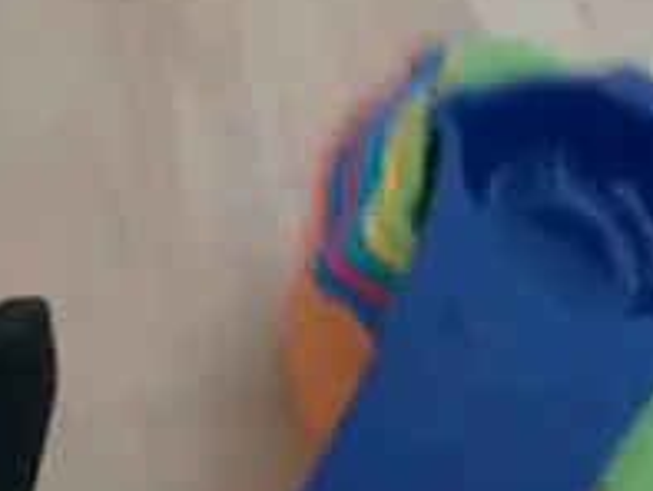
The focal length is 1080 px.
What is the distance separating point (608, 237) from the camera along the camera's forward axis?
0.181 meters

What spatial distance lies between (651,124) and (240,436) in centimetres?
9.7

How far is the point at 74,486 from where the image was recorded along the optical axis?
199 millimetres

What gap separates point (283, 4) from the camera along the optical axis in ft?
0.941

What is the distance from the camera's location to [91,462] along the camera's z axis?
20.3 centimetres

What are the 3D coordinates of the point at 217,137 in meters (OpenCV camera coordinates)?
(-0.026, -0.026, 0.255)

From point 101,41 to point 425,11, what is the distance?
92 millimetres

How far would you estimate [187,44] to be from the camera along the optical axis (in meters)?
0.270

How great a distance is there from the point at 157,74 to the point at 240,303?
2.65 inches

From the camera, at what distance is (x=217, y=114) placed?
26.0cm

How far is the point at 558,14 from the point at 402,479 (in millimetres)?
203

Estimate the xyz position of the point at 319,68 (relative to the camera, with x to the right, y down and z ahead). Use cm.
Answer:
(-0.2, -4.6, 27.6)

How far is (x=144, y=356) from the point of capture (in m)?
0.217

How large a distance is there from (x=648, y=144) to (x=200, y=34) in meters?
0.130

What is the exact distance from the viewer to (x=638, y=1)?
1.062 ft

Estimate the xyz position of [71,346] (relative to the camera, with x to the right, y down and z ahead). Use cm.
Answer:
(-5.1, 2.0, 21.5)

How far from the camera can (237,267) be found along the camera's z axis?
0.235m

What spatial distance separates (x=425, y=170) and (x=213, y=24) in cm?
11.9
